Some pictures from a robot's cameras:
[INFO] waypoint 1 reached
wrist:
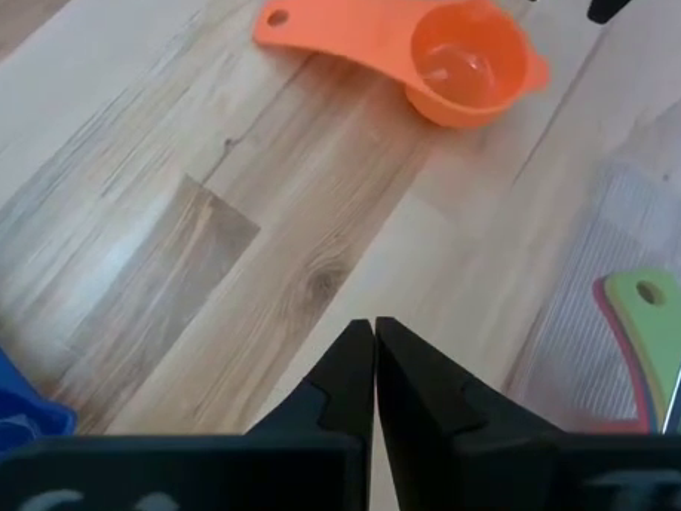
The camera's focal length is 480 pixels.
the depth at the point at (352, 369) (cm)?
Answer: 8
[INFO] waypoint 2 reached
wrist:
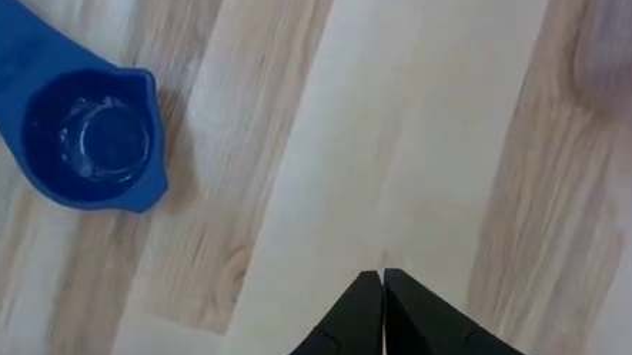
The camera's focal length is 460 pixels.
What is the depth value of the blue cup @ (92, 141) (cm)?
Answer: 19
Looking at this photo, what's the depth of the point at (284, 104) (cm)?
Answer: 20
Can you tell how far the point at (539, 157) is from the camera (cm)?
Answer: 20
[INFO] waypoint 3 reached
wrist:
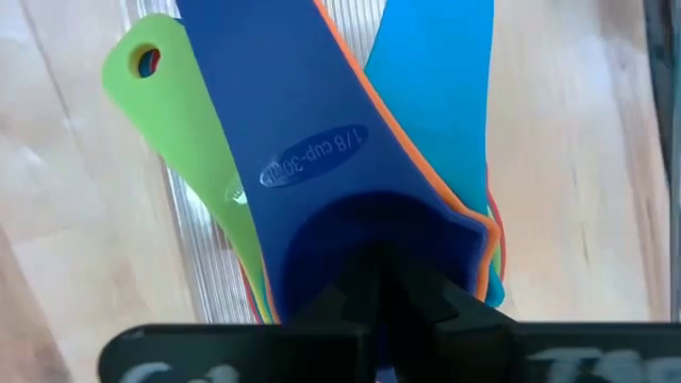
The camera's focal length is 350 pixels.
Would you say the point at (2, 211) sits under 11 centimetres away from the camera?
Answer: nope
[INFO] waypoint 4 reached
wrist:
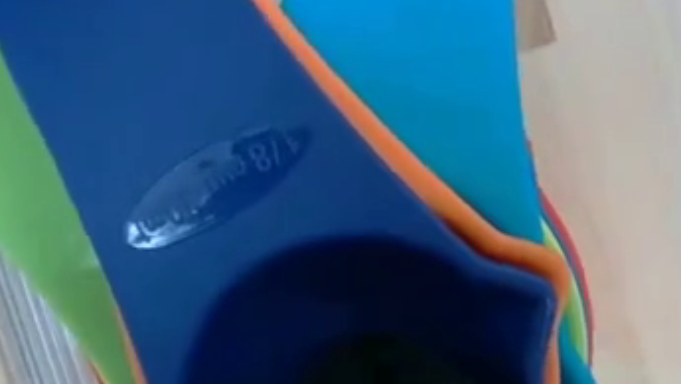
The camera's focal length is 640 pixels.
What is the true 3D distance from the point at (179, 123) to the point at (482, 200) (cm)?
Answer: 5
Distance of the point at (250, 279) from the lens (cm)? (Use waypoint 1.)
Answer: 21
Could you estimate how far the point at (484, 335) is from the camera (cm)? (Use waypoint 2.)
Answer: 7
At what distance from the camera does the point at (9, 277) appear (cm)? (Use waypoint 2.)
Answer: 19
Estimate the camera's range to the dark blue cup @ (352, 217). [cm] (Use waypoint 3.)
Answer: 9
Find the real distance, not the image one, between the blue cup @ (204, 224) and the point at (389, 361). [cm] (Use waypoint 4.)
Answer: 3
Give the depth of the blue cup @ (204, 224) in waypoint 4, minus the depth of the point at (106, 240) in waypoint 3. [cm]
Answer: -6
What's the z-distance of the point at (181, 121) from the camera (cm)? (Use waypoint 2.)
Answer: 20
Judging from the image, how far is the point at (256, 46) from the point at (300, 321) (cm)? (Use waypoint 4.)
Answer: 4
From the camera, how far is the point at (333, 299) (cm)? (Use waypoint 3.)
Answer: 7
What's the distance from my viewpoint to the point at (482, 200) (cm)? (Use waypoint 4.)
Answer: 10
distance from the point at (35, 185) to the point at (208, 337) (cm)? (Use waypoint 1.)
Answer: 9
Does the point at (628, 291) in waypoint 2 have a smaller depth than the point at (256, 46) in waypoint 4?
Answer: nope
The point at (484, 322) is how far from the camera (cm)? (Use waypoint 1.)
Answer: 23
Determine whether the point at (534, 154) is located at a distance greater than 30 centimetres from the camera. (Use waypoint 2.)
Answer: nope
